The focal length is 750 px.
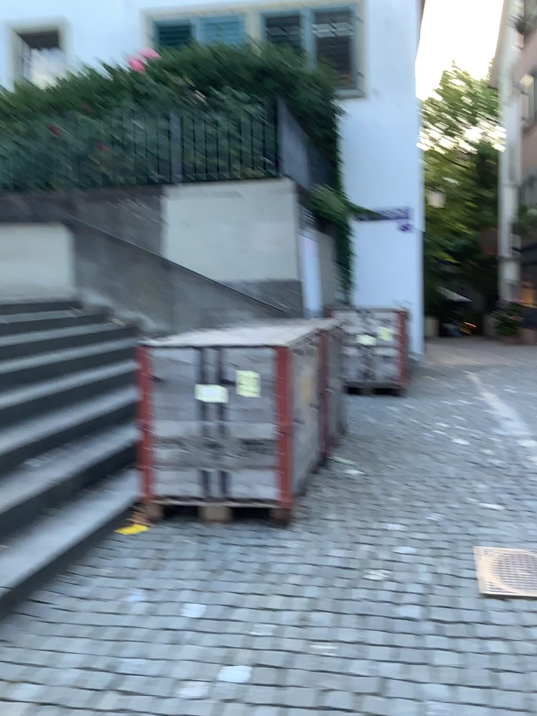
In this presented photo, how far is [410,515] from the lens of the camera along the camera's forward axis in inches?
155

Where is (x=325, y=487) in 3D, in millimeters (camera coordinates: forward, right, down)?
(4467, 334, 764)

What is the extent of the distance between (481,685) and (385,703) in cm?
33

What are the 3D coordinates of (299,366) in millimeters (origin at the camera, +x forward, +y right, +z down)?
(4063, 171, 47)

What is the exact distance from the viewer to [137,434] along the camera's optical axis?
3.97 meters

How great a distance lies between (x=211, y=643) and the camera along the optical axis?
263 cm

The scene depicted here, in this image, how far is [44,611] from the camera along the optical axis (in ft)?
9.47

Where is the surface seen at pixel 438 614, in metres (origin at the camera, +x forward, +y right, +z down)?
(2.83, 0.63, 0.96)

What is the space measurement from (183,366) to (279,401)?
528 millimetres

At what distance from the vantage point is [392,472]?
15.4ft

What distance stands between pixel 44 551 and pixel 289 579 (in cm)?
107

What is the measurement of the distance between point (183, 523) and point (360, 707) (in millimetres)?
1814

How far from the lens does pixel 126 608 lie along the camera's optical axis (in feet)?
9.55

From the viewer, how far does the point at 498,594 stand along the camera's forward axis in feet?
9.81

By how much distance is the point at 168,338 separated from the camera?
3.99 m

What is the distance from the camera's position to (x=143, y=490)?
13.1 ft
